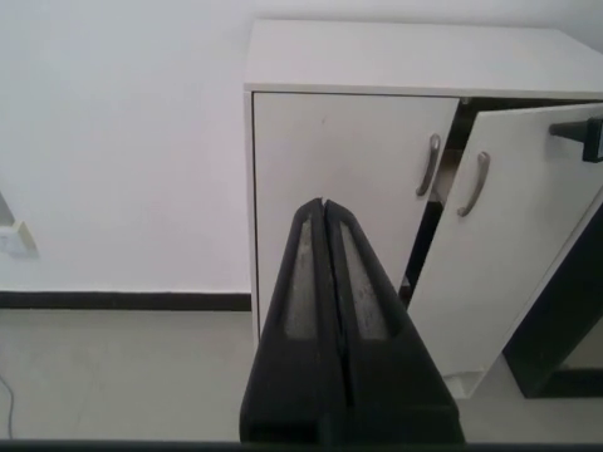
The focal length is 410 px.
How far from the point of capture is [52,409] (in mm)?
962

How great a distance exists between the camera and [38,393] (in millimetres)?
988

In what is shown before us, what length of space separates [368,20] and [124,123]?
49.7 cm

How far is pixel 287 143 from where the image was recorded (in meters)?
0.53

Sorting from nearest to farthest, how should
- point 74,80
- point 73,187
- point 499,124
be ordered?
point 499,124, point 74,80, point 73,187

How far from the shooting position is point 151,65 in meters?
0.74

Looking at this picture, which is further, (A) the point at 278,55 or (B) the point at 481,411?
(B) the point at 481,411

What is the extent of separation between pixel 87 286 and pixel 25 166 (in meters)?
0.39

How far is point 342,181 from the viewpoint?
1.884 ft

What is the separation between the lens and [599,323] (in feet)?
2.95

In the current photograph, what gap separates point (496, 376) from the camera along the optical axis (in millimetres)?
1102

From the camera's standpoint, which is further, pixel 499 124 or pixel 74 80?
pixel 74 80

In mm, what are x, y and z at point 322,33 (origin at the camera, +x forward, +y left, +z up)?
(647, -31, 301)

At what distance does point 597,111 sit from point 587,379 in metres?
0.85

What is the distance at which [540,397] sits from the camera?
108.4 cm

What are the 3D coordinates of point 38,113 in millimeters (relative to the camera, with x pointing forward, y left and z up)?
(784, 511, 218)

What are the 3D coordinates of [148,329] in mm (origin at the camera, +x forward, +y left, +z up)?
(1123, 422, -286)

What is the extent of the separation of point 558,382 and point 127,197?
1158 millimetres

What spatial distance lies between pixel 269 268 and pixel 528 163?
16.01 inches

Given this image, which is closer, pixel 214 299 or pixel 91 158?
pixel 91 158

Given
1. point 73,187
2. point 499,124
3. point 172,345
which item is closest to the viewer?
point 499,124

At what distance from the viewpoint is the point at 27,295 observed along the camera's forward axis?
3.638ft

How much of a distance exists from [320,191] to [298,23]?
0.31 meters
